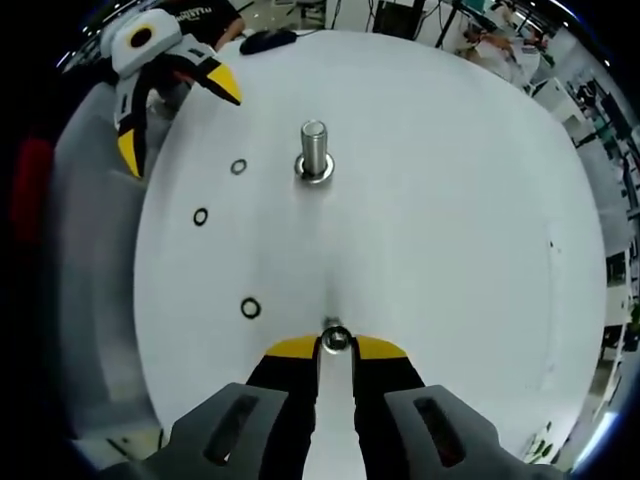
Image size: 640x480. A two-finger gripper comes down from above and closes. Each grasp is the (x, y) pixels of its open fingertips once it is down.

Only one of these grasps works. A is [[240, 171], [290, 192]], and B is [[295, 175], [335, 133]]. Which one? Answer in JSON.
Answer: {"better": "B", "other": "misses"}

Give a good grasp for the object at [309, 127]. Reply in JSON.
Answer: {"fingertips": [[289, 155], [340, 152]]}

